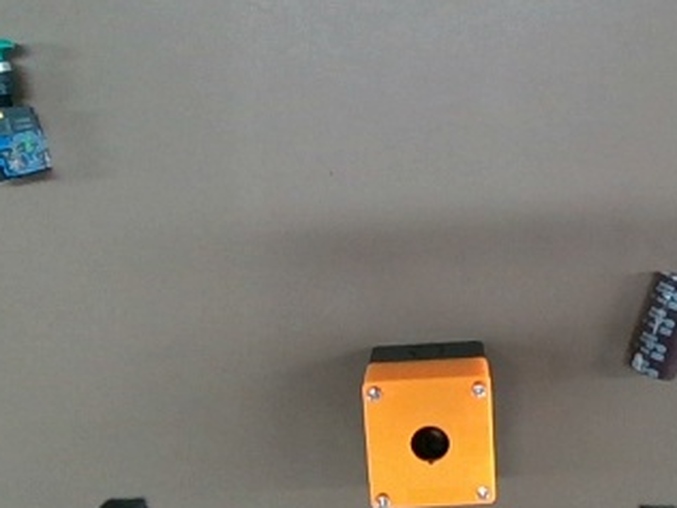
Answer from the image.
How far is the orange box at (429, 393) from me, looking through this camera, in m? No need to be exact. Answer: The camera is 0.47 m from the orange box at (429, 393).
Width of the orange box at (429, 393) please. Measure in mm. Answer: About 72 mm across.
